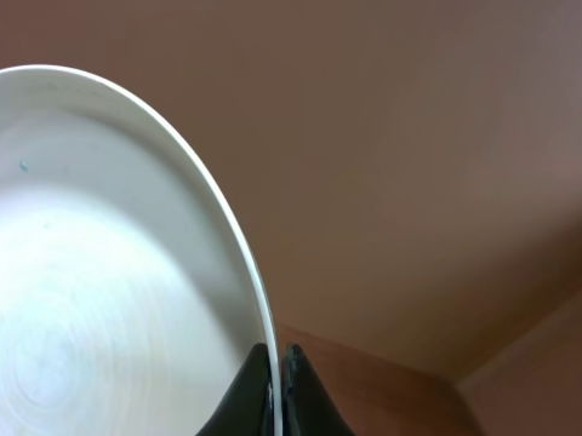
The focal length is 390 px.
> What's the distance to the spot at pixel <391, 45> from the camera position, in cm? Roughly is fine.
48 cm.
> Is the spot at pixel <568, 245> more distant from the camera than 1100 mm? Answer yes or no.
No
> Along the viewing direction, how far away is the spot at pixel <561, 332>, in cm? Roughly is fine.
I'd say 88 cm.
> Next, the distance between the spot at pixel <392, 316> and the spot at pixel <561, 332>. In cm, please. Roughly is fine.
Looks like 40 cm.
